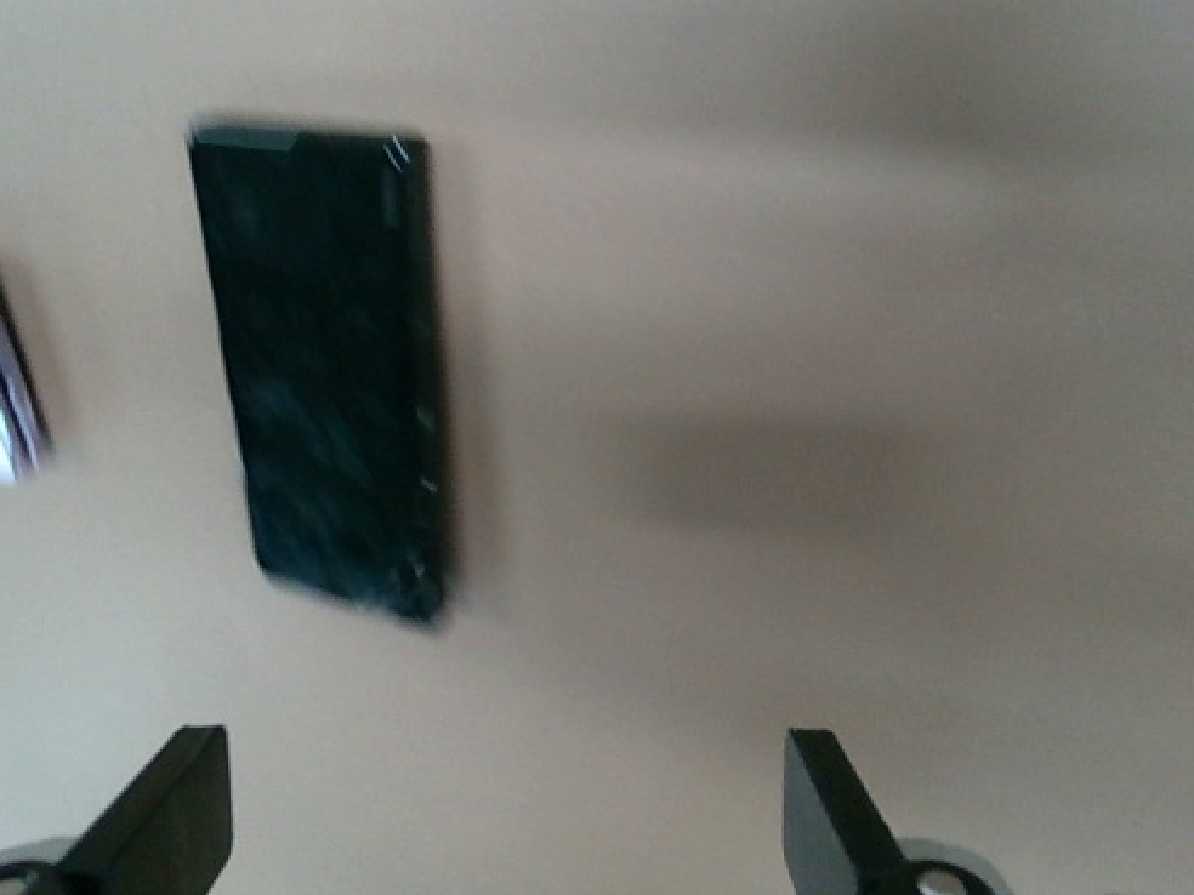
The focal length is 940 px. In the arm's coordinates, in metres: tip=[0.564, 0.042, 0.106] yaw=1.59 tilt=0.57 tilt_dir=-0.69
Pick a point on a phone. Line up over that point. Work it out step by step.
Phone: pixel (314, 219)
Spot straight below the gripper: (679, 445)
Offset right in the image ≈ -0.102 m
Offset up in the image ≈ 0.053 m
Image right, in the arm's axes = (cos(yaw), sin(yaw)) = (cos(1.59), sin(1.59)) = (-0.019, 1.000)
Image up, in the arm's axes = (-sin(yaw), cos(yaw)) = (-1.000, -0.019)
Move = offset right × image right + offset up × image up = -0.102 × (-0.019, 1.000) + 0.053 × (-1.000, -0.019) = (-0.051, -0.103) m
New position = tip + move = (0.564, 0.042) + (-0.051, -0.103) = (0.513, -0.061) m
Length of the move = √((-0.051)² + (-0.103)²) = 0.115 m
Already lined up (within 0.02 m)? 0.115 ≥ 0.02, so no
